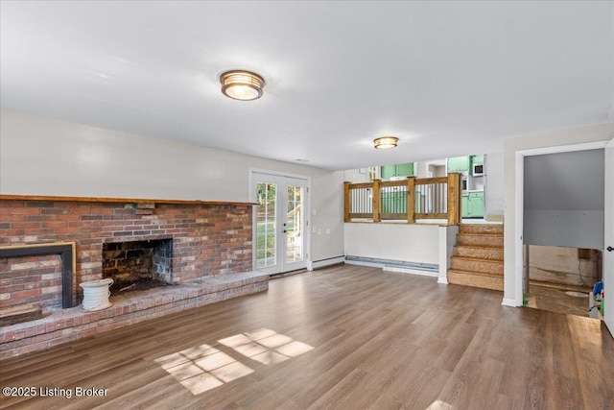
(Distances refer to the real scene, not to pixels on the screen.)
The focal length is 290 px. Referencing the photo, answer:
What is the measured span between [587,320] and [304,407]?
3.77 meters

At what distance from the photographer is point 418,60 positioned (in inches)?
78.6

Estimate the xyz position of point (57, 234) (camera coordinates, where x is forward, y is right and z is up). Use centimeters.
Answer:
(321, -274, -33)

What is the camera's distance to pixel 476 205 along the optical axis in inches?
336

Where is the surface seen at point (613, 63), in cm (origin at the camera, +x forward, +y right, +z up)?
(202, 211, 97)

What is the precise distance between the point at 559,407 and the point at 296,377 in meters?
1.83

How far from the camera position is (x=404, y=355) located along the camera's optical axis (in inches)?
106

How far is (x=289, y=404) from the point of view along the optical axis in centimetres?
200

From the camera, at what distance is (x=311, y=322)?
3.50 metres

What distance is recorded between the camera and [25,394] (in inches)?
83.7

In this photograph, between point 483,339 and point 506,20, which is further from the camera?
point 483,339

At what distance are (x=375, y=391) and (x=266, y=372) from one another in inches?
34.7

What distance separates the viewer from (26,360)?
2.60 m

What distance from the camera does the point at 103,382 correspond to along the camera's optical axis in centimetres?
226

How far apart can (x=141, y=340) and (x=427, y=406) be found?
106 inches

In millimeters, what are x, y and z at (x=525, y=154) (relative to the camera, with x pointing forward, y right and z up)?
(3965, 2957, 689)

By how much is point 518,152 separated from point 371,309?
115 inches

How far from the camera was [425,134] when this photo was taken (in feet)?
12.9

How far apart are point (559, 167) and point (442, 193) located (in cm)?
242

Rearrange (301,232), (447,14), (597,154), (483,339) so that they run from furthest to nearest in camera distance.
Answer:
(301,232)
(597,154)
(483,339)
(447,14)

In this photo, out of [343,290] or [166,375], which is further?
[343,290]

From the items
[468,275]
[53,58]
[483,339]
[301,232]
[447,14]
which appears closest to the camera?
[447,14]

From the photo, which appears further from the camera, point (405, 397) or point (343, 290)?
point (343, 290)
